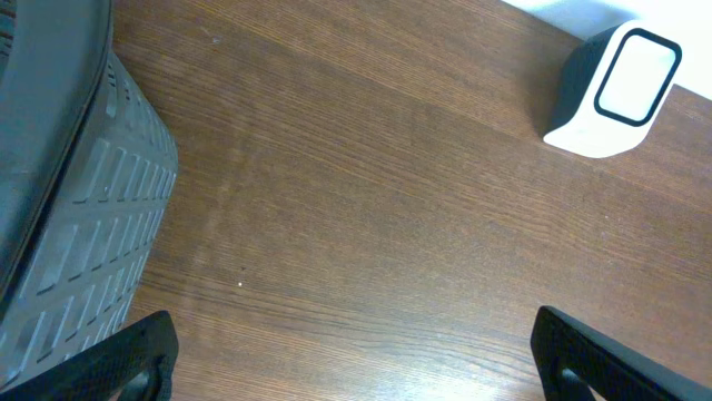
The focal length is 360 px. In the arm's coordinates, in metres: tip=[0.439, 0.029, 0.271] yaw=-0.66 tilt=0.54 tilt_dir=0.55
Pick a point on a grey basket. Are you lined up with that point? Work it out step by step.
Grey basket: pixel (82, 255)
Where the gripper would land: (299, 246)
Offset right in the picture ≈ -0.108 m
Offset up in the picture ≈ 0.010 m (measured parallel to the ground, though from here the point appears below the landing spot)
Picture right, in the arm's axes = (cos(yaw), sin(yaw)) = (cos(-0.66), sin(-0.66)) = (0.790, -0.613)
Picture up, in the arm's axes = (-sin(yaw), cos(yaw)) = (0.613, 0.790)
Move = offset right · picture right + offset up · picture up = -0.108 · (0.790, -0.613) + 0.010 · (0.613, 0.790) = (-0.079, 0.074) m
Goal = tip + move = (0.439, 0.029) + (-0.079, 0.074) = (0.360, 0.103) m
Distance to move = √((-0.079)² + 0.074²) = 0.108 m
Lined up (within 0.02 m)? 0.108 ≥ 0.02, so no
